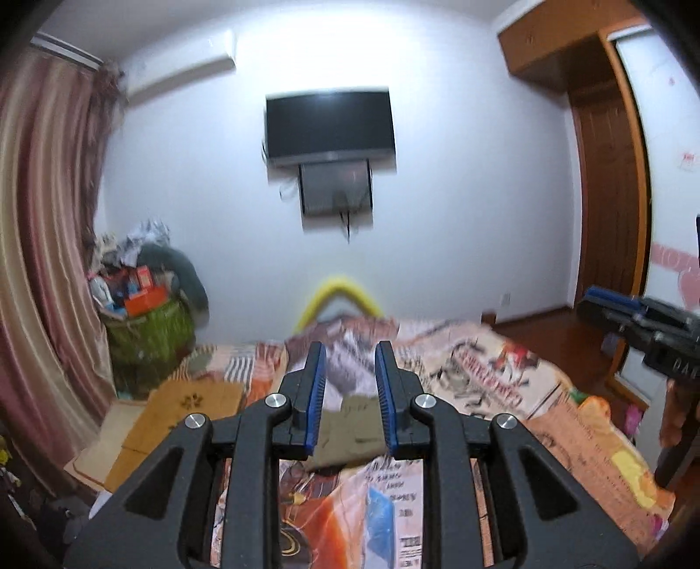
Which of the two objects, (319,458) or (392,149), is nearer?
(319,458)

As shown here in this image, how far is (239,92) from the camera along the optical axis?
4.207 ft

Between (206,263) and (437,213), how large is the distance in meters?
1.522

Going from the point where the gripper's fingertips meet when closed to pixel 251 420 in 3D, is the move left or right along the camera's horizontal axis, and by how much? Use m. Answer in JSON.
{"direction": "left", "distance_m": 0.029}

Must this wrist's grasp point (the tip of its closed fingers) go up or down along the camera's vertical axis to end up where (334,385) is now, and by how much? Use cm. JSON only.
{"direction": "down", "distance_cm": 26.1}

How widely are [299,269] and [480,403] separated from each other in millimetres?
1308

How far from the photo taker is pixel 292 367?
809 mm

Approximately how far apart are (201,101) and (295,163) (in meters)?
0.835

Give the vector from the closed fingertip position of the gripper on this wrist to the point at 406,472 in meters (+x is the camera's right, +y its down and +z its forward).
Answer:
(0.105, 0.325, 0.280)

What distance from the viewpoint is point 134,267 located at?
1.208 metres

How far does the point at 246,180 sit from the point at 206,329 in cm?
102.9

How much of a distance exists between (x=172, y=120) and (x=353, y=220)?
1.451m

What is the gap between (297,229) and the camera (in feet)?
5.143

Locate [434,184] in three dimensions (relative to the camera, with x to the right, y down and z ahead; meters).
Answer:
(0.530, -0.626, 1.582)

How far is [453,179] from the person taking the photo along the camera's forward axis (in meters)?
1.587

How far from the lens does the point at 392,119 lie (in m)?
1.442

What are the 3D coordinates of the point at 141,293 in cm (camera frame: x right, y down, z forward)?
(-113.2, 5.6, 112.0)

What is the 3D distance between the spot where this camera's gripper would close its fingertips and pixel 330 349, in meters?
0.724

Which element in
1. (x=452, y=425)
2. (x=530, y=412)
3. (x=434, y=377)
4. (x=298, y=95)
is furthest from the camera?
(x=298, y=95)

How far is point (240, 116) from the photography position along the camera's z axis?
1334mm

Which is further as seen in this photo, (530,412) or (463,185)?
(463,185)

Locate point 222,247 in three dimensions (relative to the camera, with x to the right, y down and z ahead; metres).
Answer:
(-0.801, -0.218, 1.531)

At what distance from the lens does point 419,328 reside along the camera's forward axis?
92.1 cm

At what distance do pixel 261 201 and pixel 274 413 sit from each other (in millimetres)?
1605

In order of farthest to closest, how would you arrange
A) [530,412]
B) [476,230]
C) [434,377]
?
[476,230] > [434,377] > [530,412]

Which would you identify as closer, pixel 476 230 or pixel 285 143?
pixel 285 143

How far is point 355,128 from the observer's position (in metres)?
1.380
